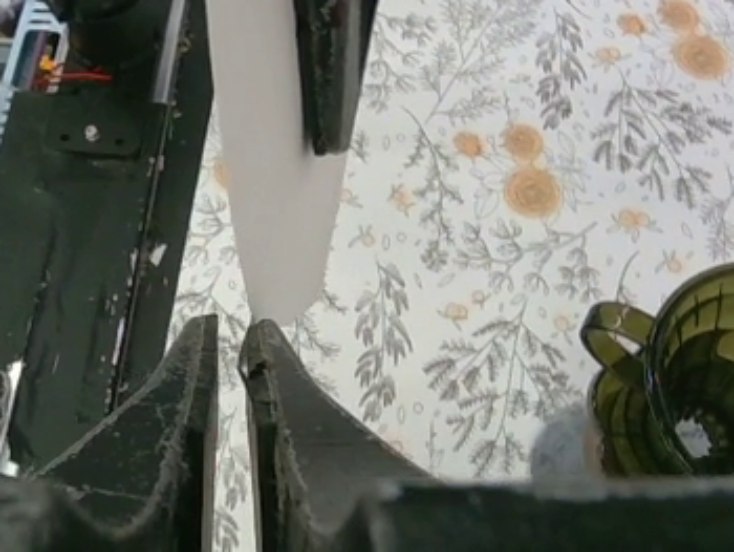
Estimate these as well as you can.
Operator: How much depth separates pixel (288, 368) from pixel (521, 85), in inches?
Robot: approx. 19.9 inches
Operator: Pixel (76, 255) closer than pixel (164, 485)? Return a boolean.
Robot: false
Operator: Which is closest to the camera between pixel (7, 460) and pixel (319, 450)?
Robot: pixel (319, 450)
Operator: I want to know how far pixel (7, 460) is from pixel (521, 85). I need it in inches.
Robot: approx. 17.4 inches
